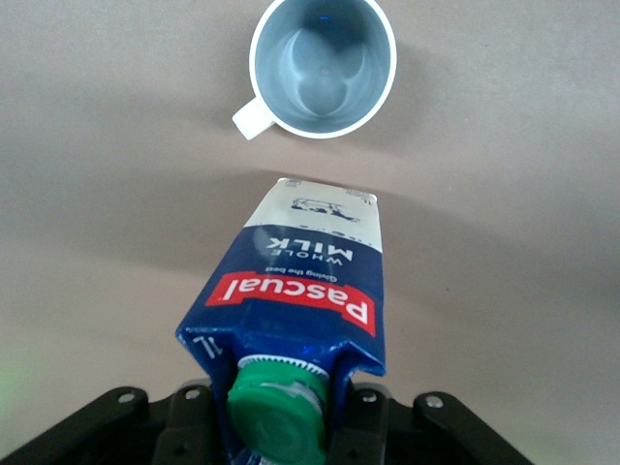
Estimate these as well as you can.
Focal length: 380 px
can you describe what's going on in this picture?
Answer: a black gripper is at the bottom of the view, with a blue and white carton of pascual whole milk between its jaws. beyond the carton there's a white mug that looks empty, with its handle pointing toward the lower left. the background is a plain beige-grey surface with soft shadows.
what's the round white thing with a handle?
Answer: it's a mug, seen from above.
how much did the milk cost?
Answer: i can't tell what it cost, since no price is visible in the photo.
I need the depth offset of the milk carton near 302,291 relative to the green cap near 276,411, please.
Answer: Around 24 mm deeper.
